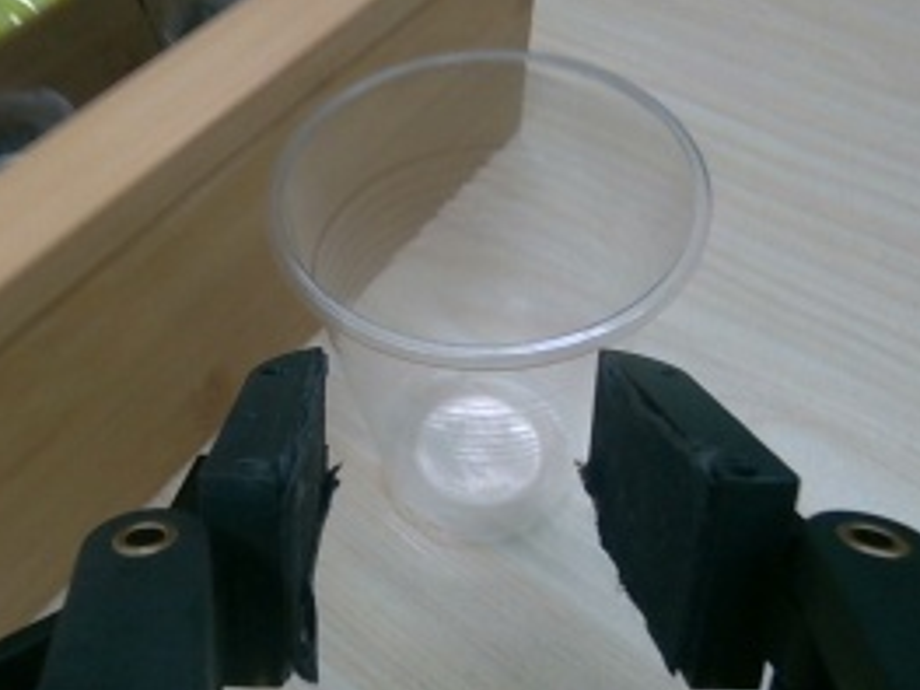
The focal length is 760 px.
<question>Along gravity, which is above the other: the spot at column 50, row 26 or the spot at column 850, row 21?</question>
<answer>spot at column 50, row 26</answer>
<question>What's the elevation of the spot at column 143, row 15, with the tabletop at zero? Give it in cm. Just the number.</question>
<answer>6.1</answer>
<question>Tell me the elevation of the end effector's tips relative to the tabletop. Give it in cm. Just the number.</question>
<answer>8.5</answer>
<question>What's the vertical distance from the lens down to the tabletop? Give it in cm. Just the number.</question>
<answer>18.3</answer>
